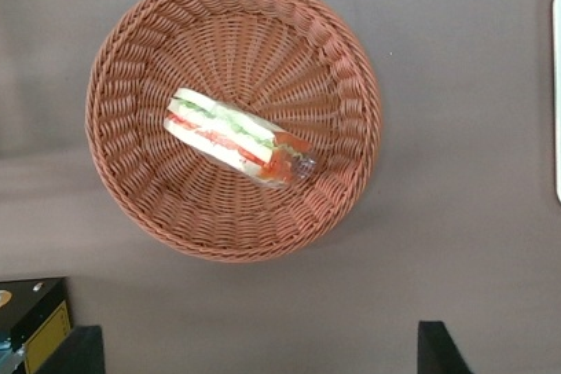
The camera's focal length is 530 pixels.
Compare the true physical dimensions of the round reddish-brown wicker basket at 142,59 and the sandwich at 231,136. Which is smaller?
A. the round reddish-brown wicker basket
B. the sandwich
B
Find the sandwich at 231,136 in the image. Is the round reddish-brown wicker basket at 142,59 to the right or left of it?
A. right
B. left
B
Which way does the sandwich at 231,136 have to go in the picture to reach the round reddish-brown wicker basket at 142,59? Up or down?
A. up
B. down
A
